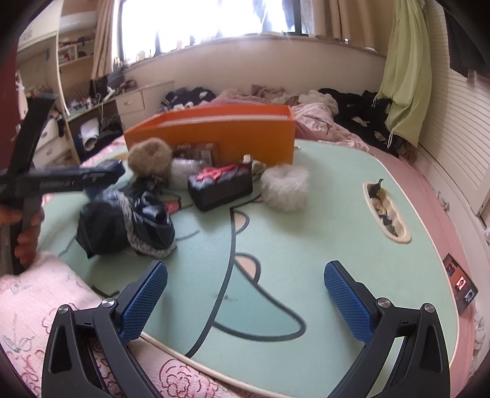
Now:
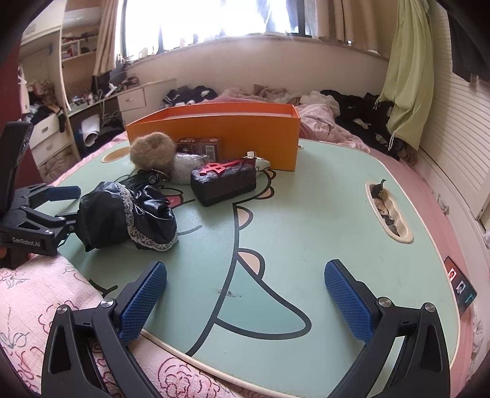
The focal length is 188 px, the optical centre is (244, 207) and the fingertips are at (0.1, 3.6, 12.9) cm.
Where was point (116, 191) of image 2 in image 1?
[115, 200]
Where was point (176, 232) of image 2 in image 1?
[174, 238]
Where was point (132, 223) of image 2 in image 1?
[131, 231]
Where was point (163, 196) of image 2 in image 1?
[161, 202]
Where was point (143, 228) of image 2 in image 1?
[142, 235]
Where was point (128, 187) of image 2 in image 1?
[127, 194]
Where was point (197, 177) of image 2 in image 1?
[194, 184]
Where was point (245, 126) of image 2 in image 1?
[240, 132]
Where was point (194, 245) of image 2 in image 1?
[192, 250]
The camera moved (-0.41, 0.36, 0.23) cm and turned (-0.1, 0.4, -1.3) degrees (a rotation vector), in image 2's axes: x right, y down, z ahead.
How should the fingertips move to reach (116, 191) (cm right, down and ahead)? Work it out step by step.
In image 1: (115, 200)
Lens distortion: too large to triangulate
Estimated depth ~ 11.7 cm
Right of the camera ~ -9.6 cm
Down from the camera ~ -1.2 cm
From the fingertips = (right, down, depth) - fingertips = (-9.6, -1.2, 11.7) - (0.1, 3.6, 12.9) = (-9.7, -4.8, -1.2) cm
Between the fingers? no
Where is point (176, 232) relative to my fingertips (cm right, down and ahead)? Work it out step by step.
In image 1: (174, 238)
Lens distortion: small
Without the rotation = (174, 238) rotated by (0.1, -0.4, 1.3) degrees = (172, 236)
Disparity in x = 172 - 176 = -4 px, too small to triangulate
Estimated depth ~ 13.4 cm
Right of the camera ~ -5.1 cm
Down from the camera ~ 1.9 cm
From the fingertips = (right, down, depth) - fingertips = (-5.1, 1.9, 13.4) - (0.1, 3.6, 12.9) = (-5.2, -1.7, 0.5) cm
Between the fingers? no
